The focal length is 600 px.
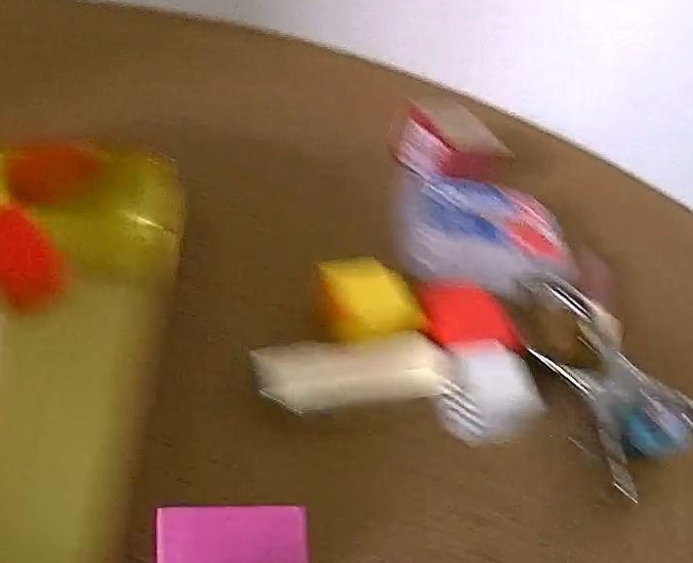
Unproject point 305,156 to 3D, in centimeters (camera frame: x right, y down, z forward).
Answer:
(-2.2, -7.5, 35.5)

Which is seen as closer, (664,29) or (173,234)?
(173,234)

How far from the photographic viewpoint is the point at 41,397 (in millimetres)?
212

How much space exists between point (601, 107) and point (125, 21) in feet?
1.387

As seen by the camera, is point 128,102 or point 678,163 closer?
point 128,102

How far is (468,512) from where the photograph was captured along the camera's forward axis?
0.228 m

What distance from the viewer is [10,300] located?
234 mm

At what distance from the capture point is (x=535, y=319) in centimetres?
31.3

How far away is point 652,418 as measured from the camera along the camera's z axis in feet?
0.917

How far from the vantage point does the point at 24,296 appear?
0.769 feet

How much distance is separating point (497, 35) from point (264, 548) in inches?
20.25

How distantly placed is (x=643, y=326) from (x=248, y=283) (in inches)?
10.87

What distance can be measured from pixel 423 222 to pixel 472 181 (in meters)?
0.049

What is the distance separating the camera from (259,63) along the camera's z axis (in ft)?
1.385

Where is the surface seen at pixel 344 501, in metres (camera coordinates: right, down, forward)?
(0.000, 0.083, 0.220)

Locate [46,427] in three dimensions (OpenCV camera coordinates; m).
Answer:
(-0.114, 0.053, 0.204)

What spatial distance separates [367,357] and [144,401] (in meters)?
0.093

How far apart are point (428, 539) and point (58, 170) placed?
0.777 ft

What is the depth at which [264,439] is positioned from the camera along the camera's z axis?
0.232m

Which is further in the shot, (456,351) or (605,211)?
(605,211)

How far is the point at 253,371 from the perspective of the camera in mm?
255

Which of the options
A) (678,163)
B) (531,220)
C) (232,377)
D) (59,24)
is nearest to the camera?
(232,377)

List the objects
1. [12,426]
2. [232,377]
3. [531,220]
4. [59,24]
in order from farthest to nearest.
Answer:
[59,24] > [531,220] > [232,377] > [12,426]
